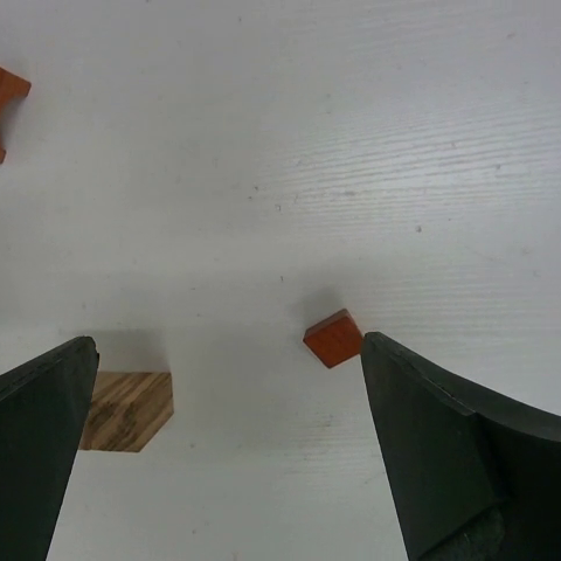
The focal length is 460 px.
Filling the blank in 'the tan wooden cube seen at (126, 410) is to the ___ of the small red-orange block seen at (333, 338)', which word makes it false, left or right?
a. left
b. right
b.
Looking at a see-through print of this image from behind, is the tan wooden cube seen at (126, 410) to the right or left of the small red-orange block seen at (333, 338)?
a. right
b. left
a.
